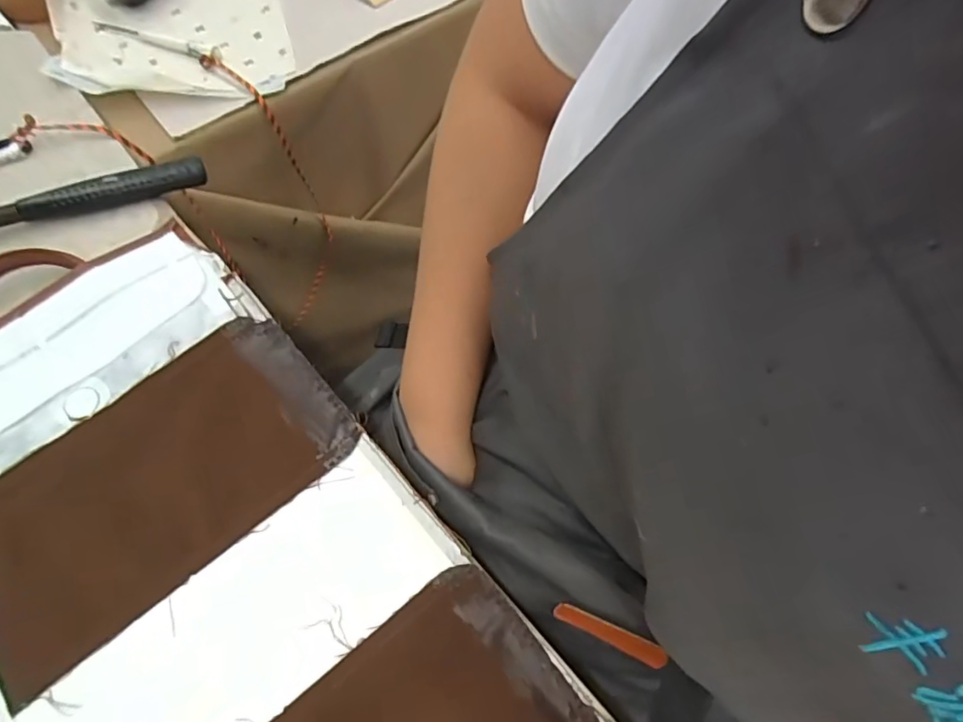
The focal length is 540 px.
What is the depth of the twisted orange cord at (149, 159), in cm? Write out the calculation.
Opposite edges: (43, 124), (303, 318)
True size: about 33.8 cm
Apparent size = sqrt((303 - 43)^2 + (318 - 124)^2) = 324 px
Distance from the camera = focal length * true size / apparent size = 540 * 33.8 / 324 = 56.3 cm
